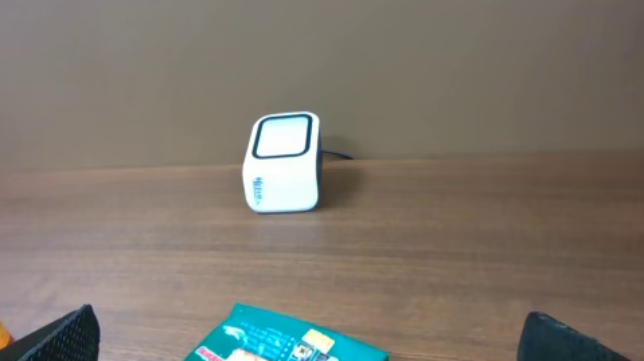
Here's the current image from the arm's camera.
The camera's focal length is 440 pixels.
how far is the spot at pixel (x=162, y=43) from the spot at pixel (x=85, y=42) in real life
Approximately 5 inches.
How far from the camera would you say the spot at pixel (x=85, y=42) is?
The depth is 25 inches.
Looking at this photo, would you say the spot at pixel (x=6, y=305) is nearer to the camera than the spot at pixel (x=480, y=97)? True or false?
true
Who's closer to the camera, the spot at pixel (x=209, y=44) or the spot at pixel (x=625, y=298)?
The spot at pixel (x=625, y=298), by the look of it.
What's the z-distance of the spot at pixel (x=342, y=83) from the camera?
Roughly 24 inches.
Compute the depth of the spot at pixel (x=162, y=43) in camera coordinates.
The camera is 24 inches from the spot at pixel (x=162, y=43).
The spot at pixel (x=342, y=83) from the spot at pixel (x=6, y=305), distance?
18 inches or so.
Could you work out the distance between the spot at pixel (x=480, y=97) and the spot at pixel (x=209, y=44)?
15 inches
